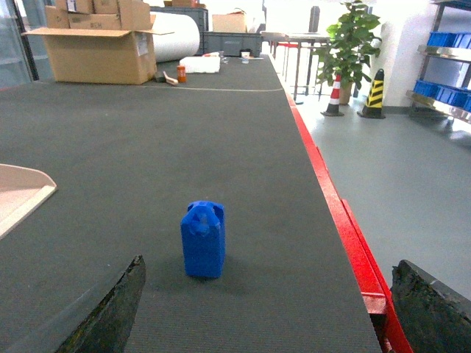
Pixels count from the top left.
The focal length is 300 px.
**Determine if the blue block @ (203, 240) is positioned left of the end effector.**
Yes.

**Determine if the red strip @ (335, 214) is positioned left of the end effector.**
No.

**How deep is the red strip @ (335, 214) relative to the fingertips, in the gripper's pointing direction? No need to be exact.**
The red strip @ (335, 214): 33cm.

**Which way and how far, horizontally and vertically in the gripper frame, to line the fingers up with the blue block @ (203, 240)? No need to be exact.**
Move 5cm left and 16cm down.

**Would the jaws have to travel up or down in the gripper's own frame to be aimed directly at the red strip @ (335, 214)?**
It's down.

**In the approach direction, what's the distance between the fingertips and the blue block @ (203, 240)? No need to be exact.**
18cm.

